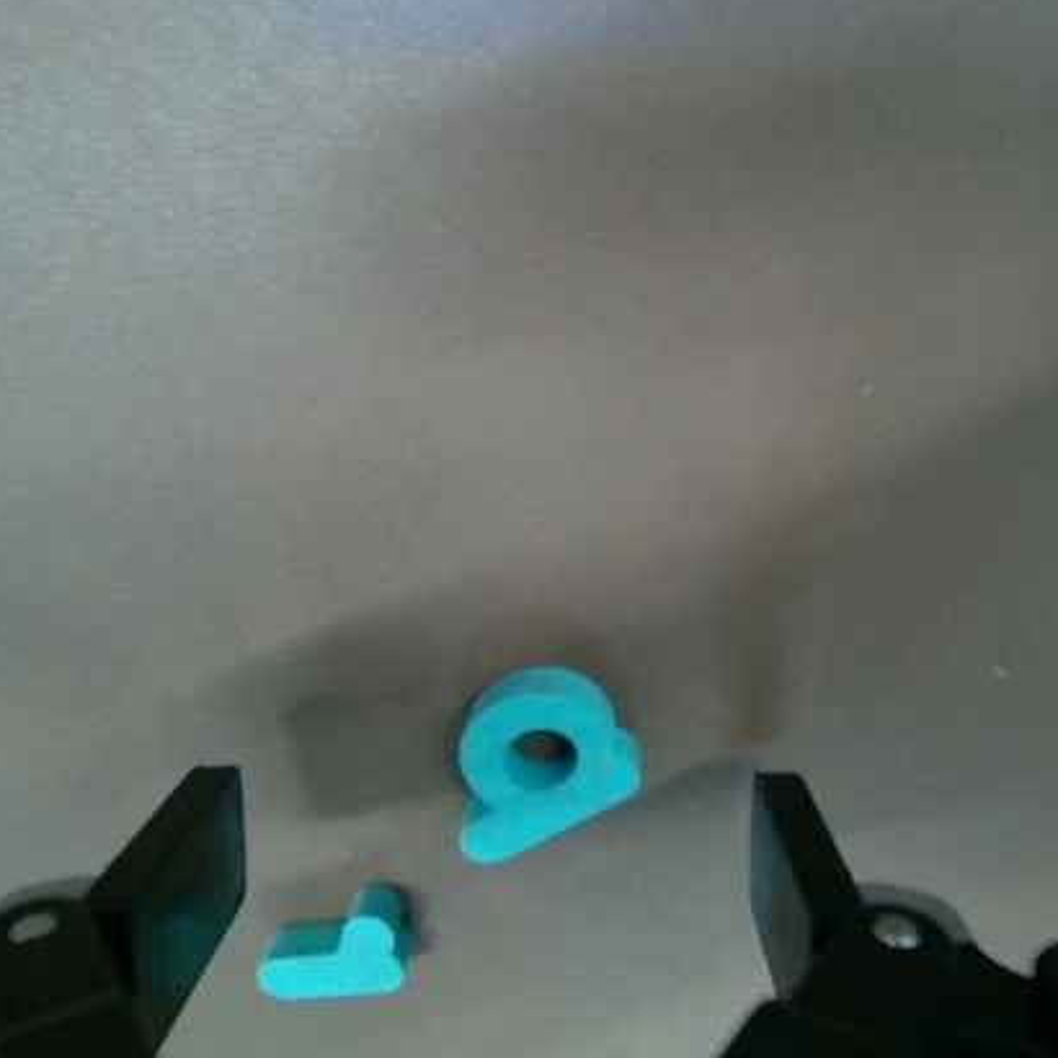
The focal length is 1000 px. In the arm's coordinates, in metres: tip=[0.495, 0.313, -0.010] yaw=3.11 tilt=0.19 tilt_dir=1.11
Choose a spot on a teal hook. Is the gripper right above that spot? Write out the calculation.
Teal hook: at (527, 798)
Spot straight below the gripper: (505, 806)
Offset right in the image ≈ 0.005 m
Offset up in the image ≈ 0.009 m
Image right, in the arm's axes = (cos(yaw), sin(yaw)) = (cos(3.11), sin(3.11)) = (-1.000, 0.032)
Image up, in the arm's axes = (-sin(yaw), cos(yaw)) = (-0.032, -1.000)
Move = offset right · image right + offset up · image up = 0.005 · (-1.000, 0.032) + 0.009 · (-0.032, -1.000) = (-0.005, -0.009) m
New position = tip + move = (0.495, 0.313) + (-0.005, -0.009) = (0.490, 0.304) m
Length of the move = √((-0.005)² + (-0.009)²) = 0.010 m
Lined up (within 0.02 m)? 0.010 < 0.02, so yes
